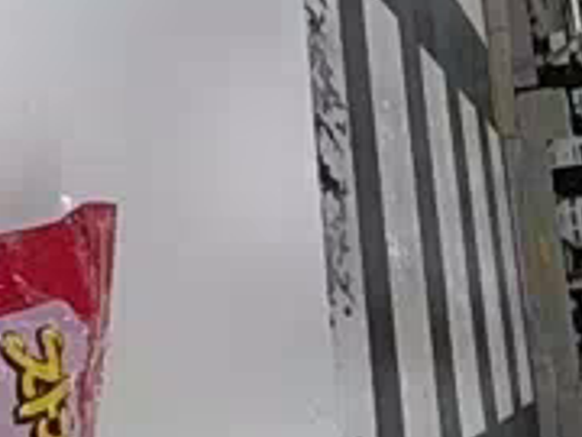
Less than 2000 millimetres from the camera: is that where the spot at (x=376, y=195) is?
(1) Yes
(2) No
(2)
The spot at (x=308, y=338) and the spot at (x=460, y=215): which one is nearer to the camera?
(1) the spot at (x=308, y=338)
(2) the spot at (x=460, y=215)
(1)
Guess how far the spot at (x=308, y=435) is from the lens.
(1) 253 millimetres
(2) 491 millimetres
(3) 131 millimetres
(2)
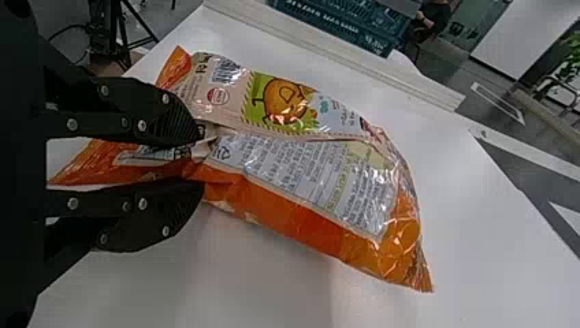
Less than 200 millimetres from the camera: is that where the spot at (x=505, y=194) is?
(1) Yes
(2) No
(2)
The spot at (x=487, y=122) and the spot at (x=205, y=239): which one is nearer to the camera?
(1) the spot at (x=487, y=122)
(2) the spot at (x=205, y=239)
(2)
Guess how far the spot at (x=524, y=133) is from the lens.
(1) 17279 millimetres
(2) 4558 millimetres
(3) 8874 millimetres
(2)
